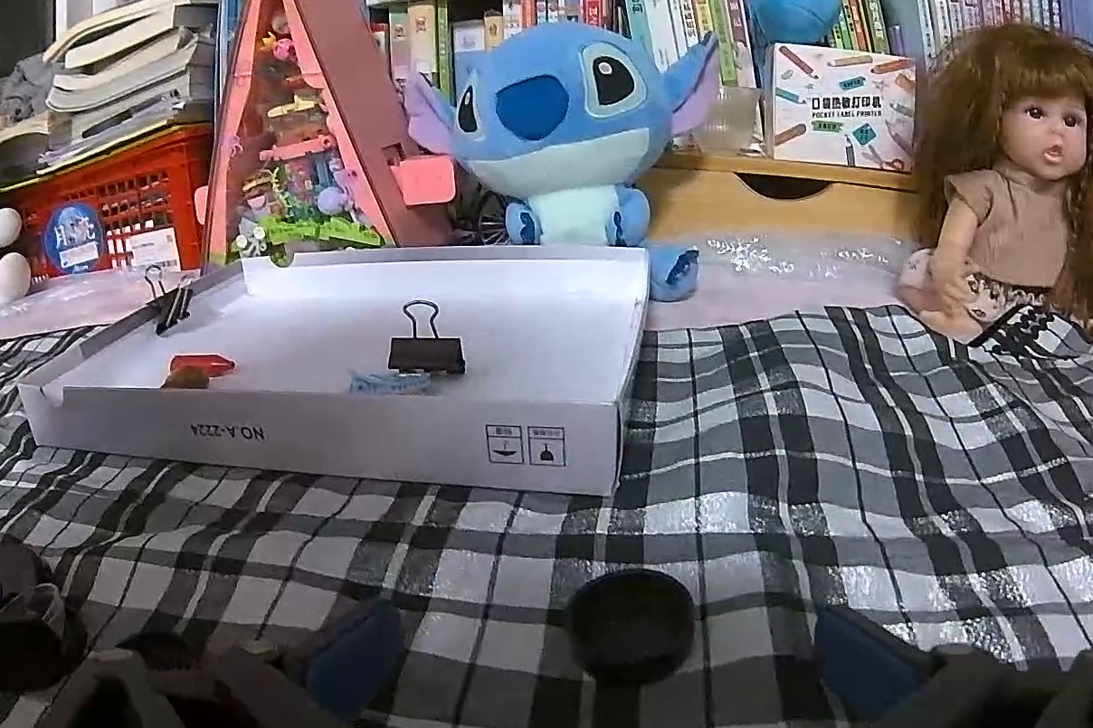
If the black binder clip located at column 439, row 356 is the reference, is the black lid farther from the camera or closer?

Closer

To put the black binder clip where the black lid is, should it go right or left in the photo?

Right

So to get the black lid to the white shallow box located at column 549, row 327, are we moving it closer to the camera or farther from the camera?

Farther

